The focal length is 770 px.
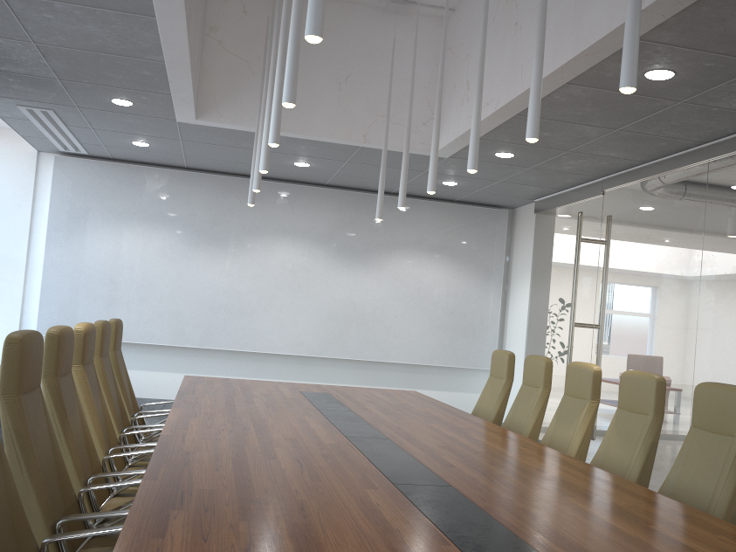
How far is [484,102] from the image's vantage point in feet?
23.3

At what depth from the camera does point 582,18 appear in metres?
5.22

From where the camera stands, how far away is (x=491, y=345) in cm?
1180

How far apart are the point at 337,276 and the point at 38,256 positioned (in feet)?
13.6

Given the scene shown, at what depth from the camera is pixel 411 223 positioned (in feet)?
38.1

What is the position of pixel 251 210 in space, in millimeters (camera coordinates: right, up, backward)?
(-1665, 945, -11165)

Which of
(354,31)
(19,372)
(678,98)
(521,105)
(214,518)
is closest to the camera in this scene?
(214,518)

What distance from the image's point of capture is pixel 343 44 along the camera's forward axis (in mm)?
8450

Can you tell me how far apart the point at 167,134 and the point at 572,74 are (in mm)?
5088

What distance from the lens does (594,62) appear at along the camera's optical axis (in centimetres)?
537

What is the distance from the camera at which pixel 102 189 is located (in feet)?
35.4

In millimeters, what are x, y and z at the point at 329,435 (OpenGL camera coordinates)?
(-222, -921, -4463)

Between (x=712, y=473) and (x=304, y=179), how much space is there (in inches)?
319

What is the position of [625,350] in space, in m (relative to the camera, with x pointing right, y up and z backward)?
(2.80, -0.81, -8.36)

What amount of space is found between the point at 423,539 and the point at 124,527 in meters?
0.93

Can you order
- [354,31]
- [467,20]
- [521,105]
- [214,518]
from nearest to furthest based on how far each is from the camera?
1. [214,518]
2. [521,105]
3. [467,20]
4. [354,31]

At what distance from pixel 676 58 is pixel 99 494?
14.9 ft

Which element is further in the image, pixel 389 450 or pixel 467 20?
pixel 467 20

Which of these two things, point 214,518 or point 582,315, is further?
point 582,315

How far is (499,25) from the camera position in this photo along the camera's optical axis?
6.89 metres

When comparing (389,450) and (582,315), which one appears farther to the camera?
(582,315)

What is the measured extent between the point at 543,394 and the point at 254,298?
582 cm

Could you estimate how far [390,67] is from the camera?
855cm
